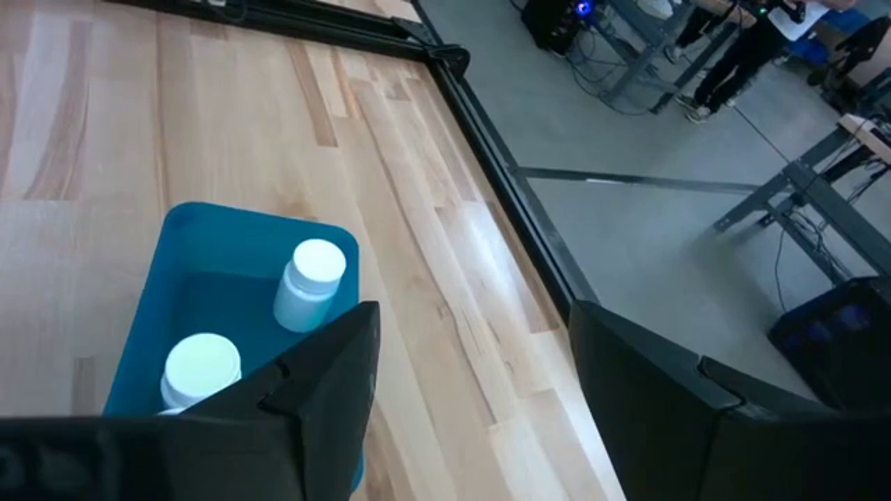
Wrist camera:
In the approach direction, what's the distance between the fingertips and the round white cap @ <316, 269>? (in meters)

0.181 m

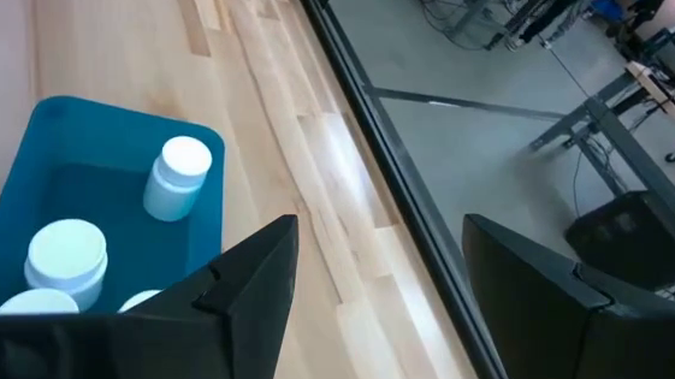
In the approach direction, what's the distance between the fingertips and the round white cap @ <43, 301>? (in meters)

0.066 m

